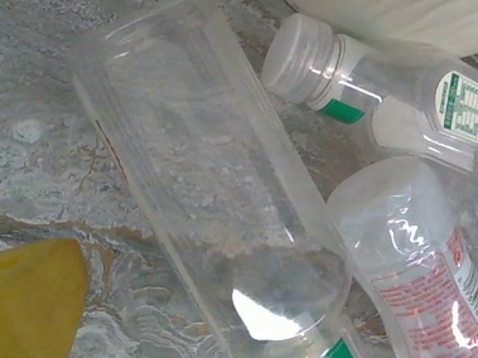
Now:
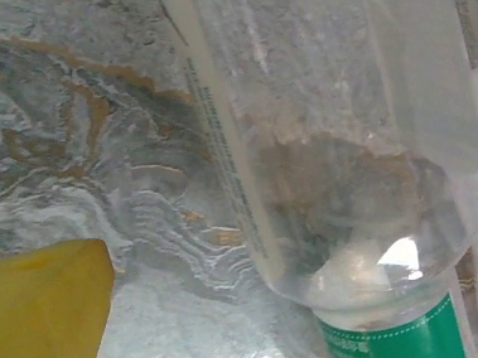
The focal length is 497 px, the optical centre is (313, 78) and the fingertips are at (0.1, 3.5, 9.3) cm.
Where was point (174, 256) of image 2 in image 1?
[168, 348]
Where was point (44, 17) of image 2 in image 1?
[68, 205]
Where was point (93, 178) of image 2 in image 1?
[109, 303]
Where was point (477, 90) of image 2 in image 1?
[337, 195]
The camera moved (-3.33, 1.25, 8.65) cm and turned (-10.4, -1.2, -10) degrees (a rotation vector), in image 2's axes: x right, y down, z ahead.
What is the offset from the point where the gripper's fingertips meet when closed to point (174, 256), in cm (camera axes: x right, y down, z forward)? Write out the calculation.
Match in image 1: (168, 348)
Lens distortion: small
Corrected for the turn = (168, 348) rotated by (10.4, 1.2, 10) degrees = (155, 214)
Disparity in y = 214 − 256 = -42 px
Pixels from centre = 214 − 78 = 136 px
Depth = (focal length × move down − pixels from centre × move ahead) ÷ disparity = (497 × 1.25 − 136 × 8.65) ÷ (-42) = (621.25 − 1176.4) ÷ (-42) = -555.15 ÷ (-42) = 13.2 cm
Right of the camera = (x − centre x) × depth ÷ focal length = (174 − 313) × 13.2 ÷ 497 = -3.7 cm
Down from the camera = (y − centre y) × depth ÷ focal length = (256 − 78) × 13.2 ÷ 497 = 4.7 cm
From the fingertips = (right, down, depth) − fingertips = (-3.7, 4.7, 13.2) − (0.1, 3.5, 9.3) = (-3.8, 1.2, 3.9) cm
Between the fingers? no
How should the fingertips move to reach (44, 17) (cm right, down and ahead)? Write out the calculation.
Match in image 1: (68, 205)
Lens distortion: small
Corrected for the turn = (68, 205) rotated by (10.4, 1.2, 10) degrees = (76, 70)
Disparity in y = 70 − 17 = 53 px
Pixels from centre = 70 − 78 = -8 px
Depth = (focal length × move down − pixels from centre × move ahead) ÷ disparity = (497 × 1.25 − (-8) × 8.65) ÷ 53 = (621.25 − (-69.2)) ÷ 53 = 690.45 ÷ 53 = 13.0 cm
Right of the camera = (x − centre x) × depth ÷ focal length = (44 − 313) × 13.0 ÷ 497 = -7.0 cm
Down from the camera = (y − centre y) × depth ÷ focal length = (17 − 78) × 13.0 ÷ 497 = -1.6 cm
From the fingertips = (right, down, depth) − fingertips = (-7.0, -1.6, 13.0) − (0.1, 3.5, 9.3) = (-7.1, -5.1, 3.7) cm
Between the fingers? no
